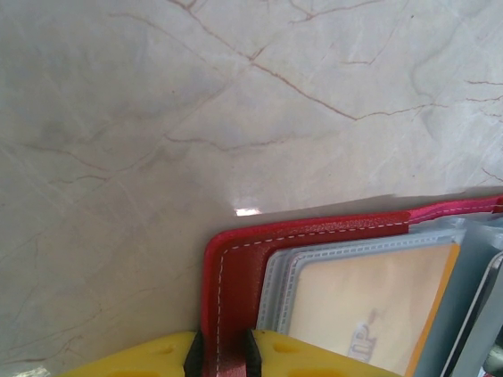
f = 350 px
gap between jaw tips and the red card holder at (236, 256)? I'd put it at 2.9 cm.
